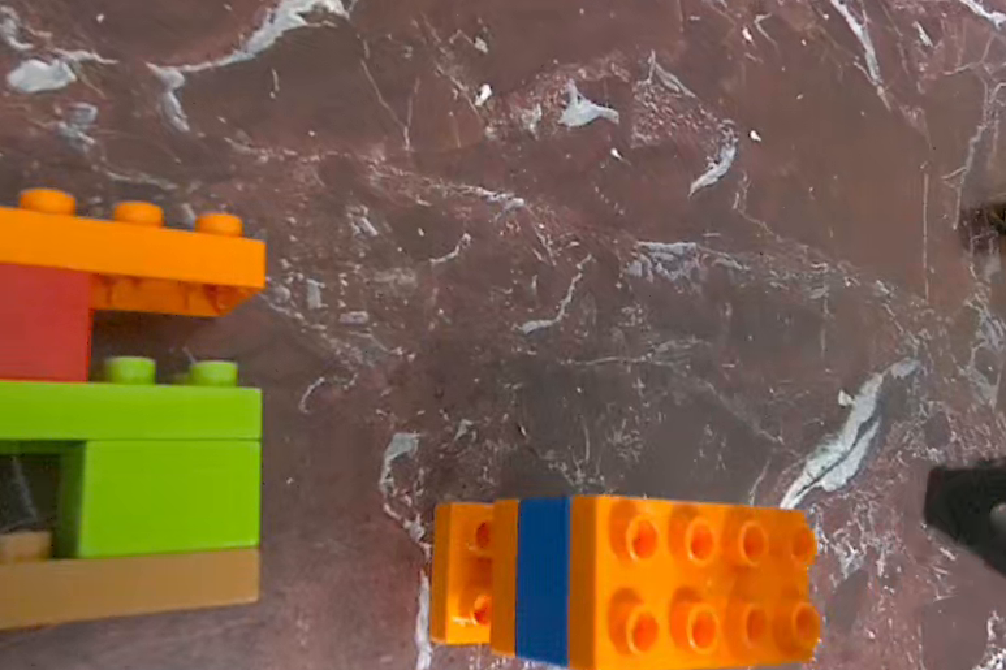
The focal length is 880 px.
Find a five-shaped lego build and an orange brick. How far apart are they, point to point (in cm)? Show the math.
Five-shaped lego build: pixel (595, 583), depth ~ 17.0 cm
Orange brick: pixel (682, 578), depth ~ 18.2 cm
Difference across the image ~ 1.9 cm
Depth difference = 18.2 - 17.0 = 1.2 cm
Total distance = sqrt(difference across the image**2 + depth difference**2) = sqrt(1.9**2 + 1.2**2) = 2.2 cm
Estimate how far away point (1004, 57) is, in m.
0.478
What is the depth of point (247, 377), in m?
0.207
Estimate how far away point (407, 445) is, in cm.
22.7
